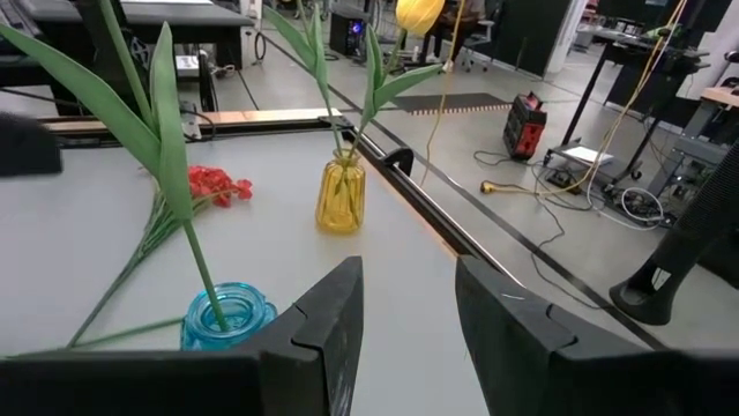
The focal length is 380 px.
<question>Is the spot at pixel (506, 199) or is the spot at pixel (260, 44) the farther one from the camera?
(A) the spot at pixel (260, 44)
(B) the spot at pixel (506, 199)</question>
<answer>(A) the spot at pixel (260, 44)</answer>
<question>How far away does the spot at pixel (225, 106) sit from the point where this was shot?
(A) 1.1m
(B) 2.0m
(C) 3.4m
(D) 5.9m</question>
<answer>(C) 3.4m</answer>
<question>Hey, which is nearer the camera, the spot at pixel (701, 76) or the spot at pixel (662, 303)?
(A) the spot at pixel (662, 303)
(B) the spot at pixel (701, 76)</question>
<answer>(A) the spot at pixel (662, 303)</answer>
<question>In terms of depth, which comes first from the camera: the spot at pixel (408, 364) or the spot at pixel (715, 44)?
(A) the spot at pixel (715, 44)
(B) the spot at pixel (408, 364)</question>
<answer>(B) the spot at pixel (408, 364)</answer>
